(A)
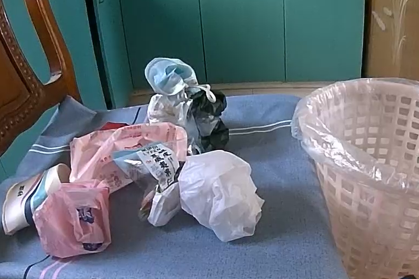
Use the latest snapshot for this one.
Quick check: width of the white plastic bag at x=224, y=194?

3.0 in

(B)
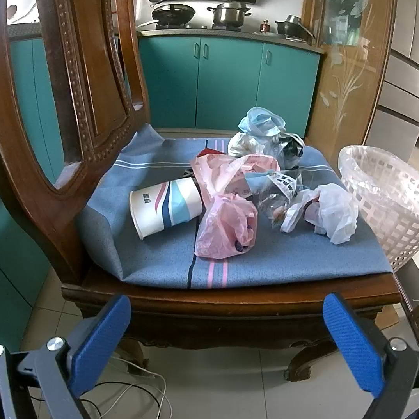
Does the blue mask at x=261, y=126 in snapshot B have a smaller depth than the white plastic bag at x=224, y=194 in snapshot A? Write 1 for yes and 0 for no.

0

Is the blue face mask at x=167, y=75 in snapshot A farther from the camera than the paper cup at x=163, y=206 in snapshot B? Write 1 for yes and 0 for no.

1

